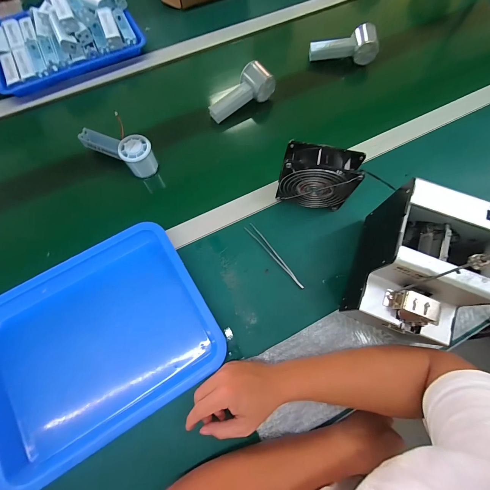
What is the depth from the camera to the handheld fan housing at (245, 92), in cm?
54.5
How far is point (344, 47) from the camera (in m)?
0.57
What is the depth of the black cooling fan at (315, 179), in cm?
43.2
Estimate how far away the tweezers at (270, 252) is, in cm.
44.5
